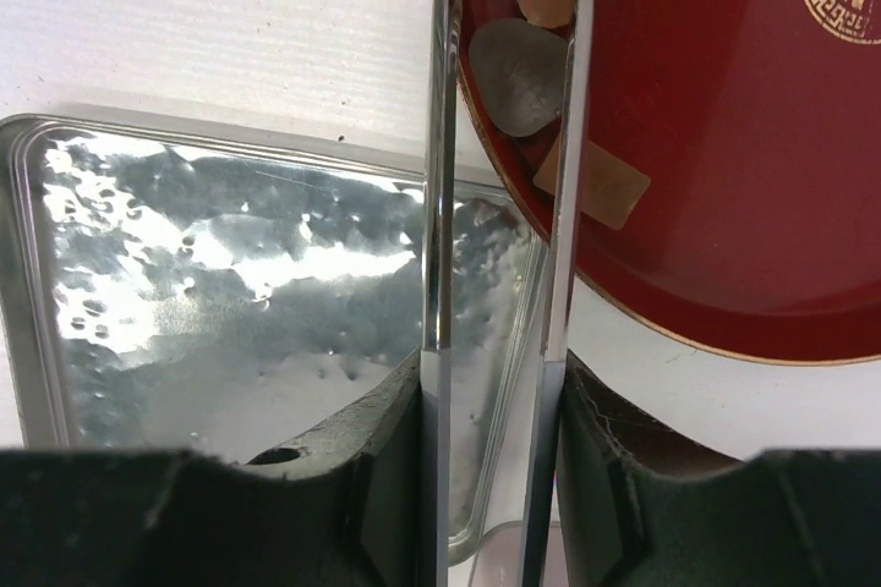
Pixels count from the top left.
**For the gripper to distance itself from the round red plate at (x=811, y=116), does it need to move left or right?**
Left

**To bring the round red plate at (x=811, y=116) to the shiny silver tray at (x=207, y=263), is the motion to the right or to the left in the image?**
Left

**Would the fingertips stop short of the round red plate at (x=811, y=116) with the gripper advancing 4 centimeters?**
Yes

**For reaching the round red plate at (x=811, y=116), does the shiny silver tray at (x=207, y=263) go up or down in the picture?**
Up

